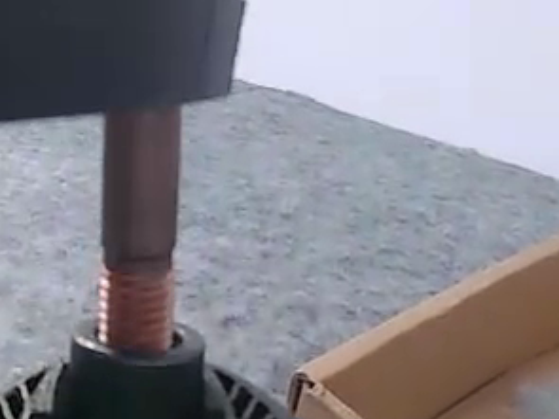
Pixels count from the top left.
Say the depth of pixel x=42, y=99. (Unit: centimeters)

7.2 centimeters

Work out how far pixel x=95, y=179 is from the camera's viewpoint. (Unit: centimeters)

37.3 centimeters

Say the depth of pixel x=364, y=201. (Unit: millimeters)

383 millimeters

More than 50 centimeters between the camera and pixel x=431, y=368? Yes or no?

no

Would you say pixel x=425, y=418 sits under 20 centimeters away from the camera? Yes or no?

no

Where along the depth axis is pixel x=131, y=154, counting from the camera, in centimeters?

10.8 centimeters

